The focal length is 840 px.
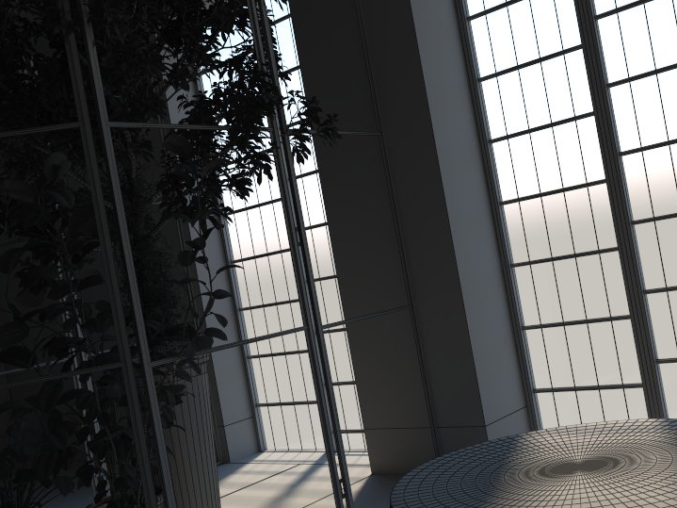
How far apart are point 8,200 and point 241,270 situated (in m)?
3.10

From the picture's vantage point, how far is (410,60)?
17.2ft

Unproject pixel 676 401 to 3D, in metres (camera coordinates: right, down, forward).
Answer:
(2.02, 0.88, 4.90)

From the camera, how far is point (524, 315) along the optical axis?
5.52 m

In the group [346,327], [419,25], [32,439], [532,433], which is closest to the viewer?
[32,439]

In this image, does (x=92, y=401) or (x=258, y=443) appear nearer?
(x=92, y=401)

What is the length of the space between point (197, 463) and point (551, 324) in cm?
238

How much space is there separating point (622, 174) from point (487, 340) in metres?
1.32

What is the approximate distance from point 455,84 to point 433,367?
184 centimetres

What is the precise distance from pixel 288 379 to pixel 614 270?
3.03m

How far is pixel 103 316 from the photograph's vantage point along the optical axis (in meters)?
4.61

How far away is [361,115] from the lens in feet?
18.2

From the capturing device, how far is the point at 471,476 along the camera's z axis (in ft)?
12.5

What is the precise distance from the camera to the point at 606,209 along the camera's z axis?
5080mm

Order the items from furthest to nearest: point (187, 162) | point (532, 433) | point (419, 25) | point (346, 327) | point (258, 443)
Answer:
1. point (258, 443)
2. point (346, 327)
3. point (419, 25)
4. point (187, 162)
5. point (532, 433)

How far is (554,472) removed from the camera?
11.8 feet

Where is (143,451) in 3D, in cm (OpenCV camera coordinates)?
(-87, 89, 377)

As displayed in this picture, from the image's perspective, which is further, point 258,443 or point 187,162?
point 258,443

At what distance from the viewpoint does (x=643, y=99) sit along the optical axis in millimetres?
4874

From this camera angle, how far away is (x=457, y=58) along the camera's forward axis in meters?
5.52

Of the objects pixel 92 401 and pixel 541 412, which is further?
pixel 541 412

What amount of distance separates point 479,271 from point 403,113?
44.2 inches

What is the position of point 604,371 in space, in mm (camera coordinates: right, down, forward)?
(1675, 740, 5182)
